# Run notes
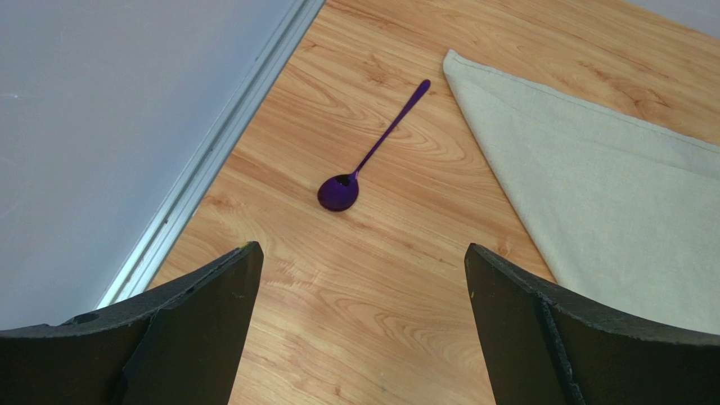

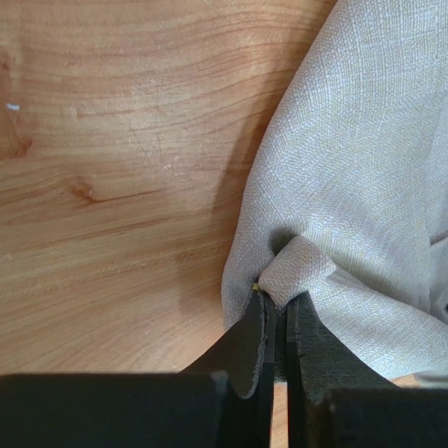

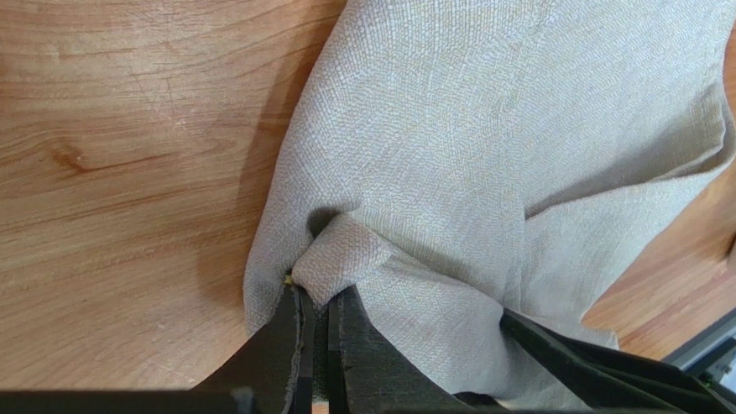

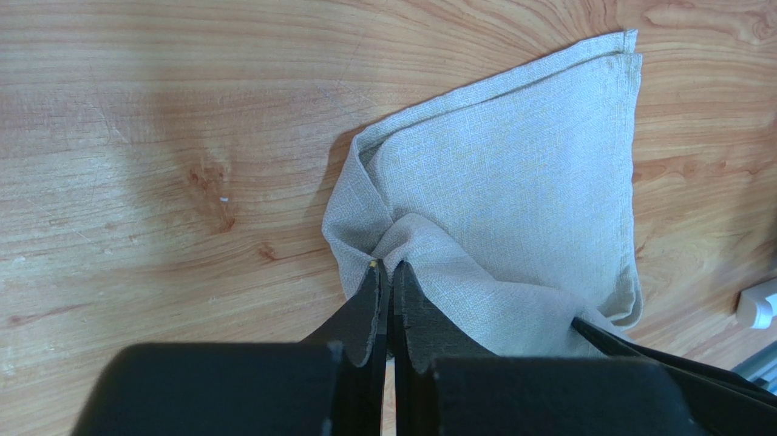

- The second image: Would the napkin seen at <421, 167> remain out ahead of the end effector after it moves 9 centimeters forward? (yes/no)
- No.
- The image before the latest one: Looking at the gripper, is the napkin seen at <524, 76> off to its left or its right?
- For the napkin seen at <524, 76>, it's right.
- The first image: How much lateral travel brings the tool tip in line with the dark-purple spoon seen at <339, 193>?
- 2.8 centimeters to the left, roughly.
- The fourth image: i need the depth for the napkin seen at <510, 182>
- Its depth is about 20.0 centimeters.
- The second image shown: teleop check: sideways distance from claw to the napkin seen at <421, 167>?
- Around 6.2 centimeters to the right.
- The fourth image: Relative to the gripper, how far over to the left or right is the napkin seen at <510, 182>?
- 5.9 centimeters to the right, roughly.
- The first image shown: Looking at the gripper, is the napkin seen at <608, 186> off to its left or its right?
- Right, I think.
